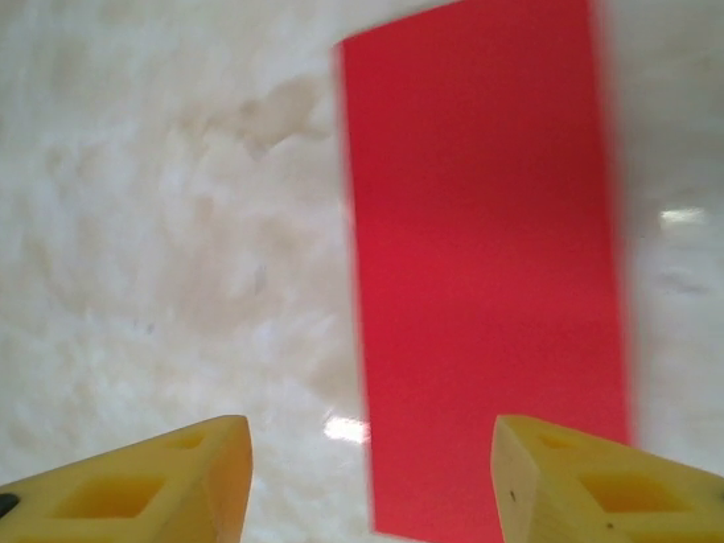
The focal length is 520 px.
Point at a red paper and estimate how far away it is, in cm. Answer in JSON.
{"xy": [489, 297], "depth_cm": 18.8}
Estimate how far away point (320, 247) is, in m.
0.215
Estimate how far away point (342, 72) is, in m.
0.206
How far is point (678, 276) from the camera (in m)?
0.164
